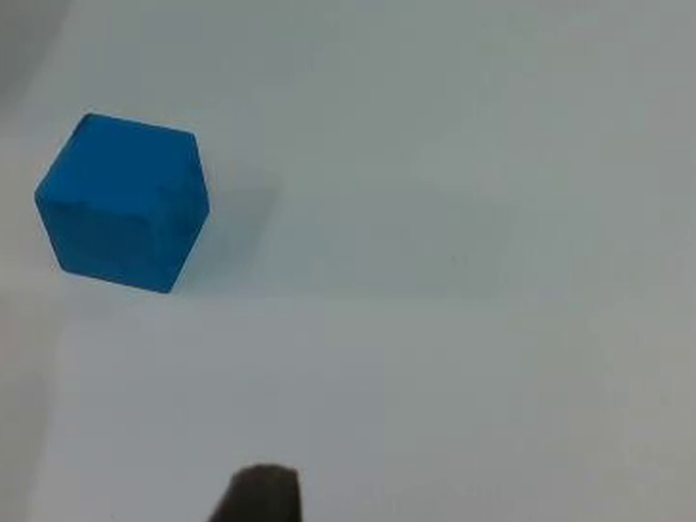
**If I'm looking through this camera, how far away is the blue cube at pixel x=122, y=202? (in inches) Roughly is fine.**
approx. 18 inches

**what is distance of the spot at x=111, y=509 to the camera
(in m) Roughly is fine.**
approx. 0.42 meters

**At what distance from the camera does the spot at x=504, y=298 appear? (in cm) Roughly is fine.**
approx. 47 centimeters

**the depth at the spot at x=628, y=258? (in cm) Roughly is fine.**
approx. 48 centimeters

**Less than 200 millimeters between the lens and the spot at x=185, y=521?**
no

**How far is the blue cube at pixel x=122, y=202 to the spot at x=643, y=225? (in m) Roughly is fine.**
approx. 0.22 meters

